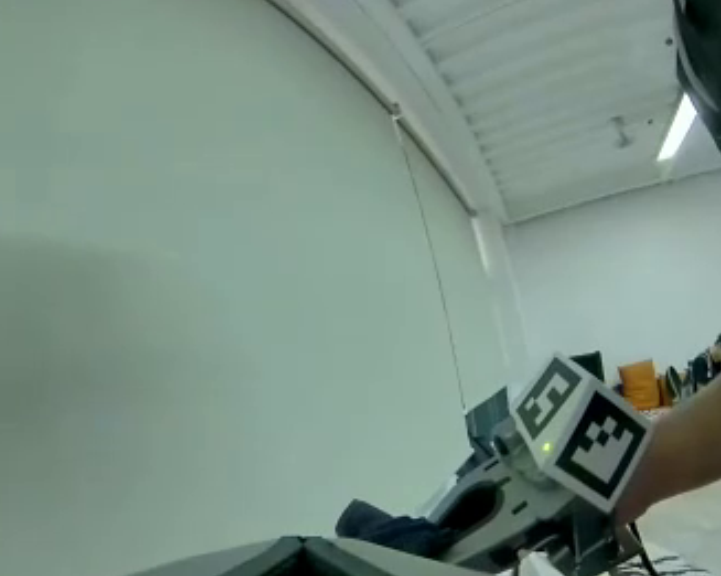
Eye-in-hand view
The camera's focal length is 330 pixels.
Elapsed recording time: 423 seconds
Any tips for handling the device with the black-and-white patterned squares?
Keep the patterned squares uncovered.

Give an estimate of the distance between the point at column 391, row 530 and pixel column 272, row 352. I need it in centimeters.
42.4cm

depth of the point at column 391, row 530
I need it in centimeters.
20.1cm

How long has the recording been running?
The recording has been running for 423 seconds.

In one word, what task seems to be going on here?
Unclear

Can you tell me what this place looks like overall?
It's an indoor space with large pale walls and a white ribbed ceiling, seen at a tilt. At the lower right, an arm reaches in by a grey device carrying black-and-white square markers. Something orange and some darker items sit in the background.

